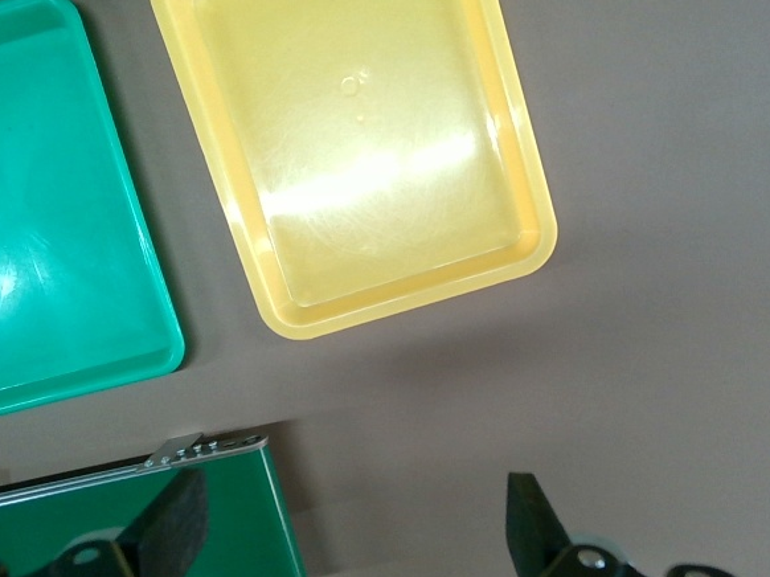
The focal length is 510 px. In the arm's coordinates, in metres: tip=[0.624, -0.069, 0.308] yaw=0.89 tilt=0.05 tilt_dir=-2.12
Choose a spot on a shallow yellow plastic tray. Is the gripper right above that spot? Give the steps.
Shallow yellow plastic tray: pixel (356, 105)
Spot straight below the gripper: (397, 322)
Offset right in the picture ≈ -0.032 m
Offset up in the picture ≈ 0.192 m
Picture right, in the arm's axes = (cos(yaw), sin(yaw)) = (cos(0.89), sin(0.89)) = (0.629, 0.777)
Picture up, in the arm's axes = (-sin(yaw), cos(yaw)) = (-0.777, 0.629)
Move = offset right × picture right + offset up × picture up = -0.032 × (0.629, 0.777) + 0.192 × (-0.777, 0.629) = (-0.169, 0.096) m
Goal = tip + move = (0.624, -0.069) + (-0.169, 0.096) = (0.455, 0.027) m
Distance to move = √((-0.169)² + 0.096²) = 0.194 m
Lined up (within 0.02 m)? 0.194 ≥ 0.02, so no
